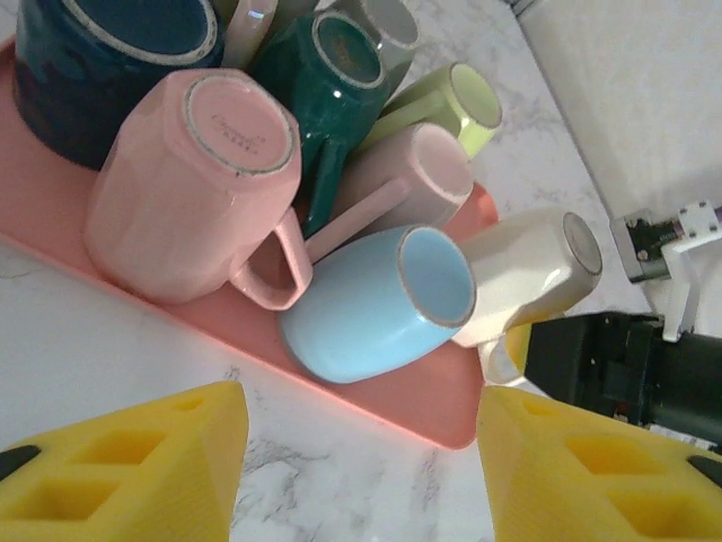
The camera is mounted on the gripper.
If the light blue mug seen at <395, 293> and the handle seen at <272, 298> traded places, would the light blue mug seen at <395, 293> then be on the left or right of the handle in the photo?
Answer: left
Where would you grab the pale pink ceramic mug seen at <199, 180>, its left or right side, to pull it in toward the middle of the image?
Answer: right
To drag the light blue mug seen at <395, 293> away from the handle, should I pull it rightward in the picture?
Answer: yes
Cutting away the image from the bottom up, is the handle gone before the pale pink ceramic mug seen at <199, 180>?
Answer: yes
